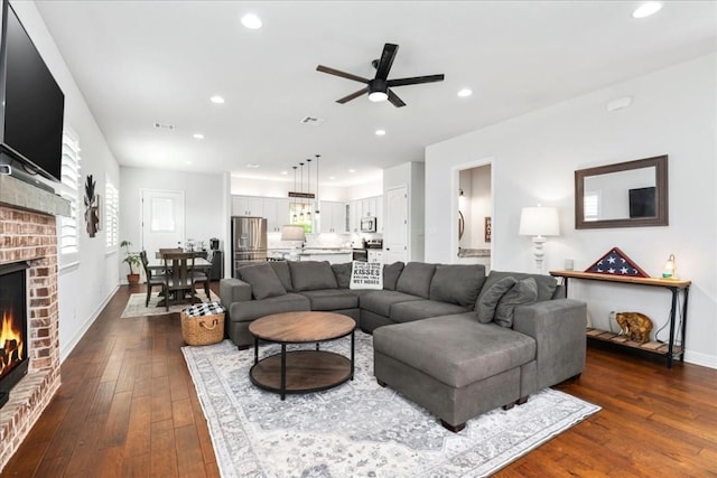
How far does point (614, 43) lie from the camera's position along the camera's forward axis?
9.66ft

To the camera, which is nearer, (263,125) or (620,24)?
(620,24)

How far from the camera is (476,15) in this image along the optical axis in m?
2.57

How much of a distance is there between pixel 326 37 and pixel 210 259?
7.07 metres

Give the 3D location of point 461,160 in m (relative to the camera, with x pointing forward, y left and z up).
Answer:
(5.60, -1.62, 1.24)

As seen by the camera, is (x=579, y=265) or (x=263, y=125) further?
(x=263, y=125)

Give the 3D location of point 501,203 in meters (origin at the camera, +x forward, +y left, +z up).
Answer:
(4.97, -2.00, 0.50)

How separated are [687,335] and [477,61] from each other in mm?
3179

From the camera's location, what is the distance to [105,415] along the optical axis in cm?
224

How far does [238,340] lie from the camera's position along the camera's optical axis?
351 centimetres

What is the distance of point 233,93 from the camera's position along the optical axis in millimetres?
3941

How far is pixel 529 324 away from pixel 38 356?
3.35 meters

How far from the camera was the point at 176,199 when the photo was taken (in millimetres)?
8727

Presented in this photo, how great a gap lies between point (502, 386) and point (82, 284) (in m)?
4.48

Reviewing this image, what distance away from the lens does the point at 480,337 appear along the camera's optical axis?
2.36 m

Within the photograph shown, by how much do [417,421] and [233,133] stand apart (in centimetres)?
489

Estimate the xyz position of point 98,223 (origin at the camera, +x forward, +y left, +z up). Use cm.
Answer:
(484, 355, 21)

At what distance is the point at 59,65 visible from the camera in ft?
10.3

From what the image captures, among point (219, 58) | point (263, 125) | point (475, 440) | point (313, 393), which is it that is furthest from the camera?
point (263, 125)

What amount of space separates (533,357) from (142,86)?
4.46 meters

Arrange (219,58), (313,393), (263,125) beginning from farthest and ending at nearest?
(263,125) > (219,58) > (313,393)

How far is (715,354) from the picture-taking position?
3.11 m

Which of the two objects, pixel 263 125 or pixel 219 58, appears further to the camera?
pixel 263 125
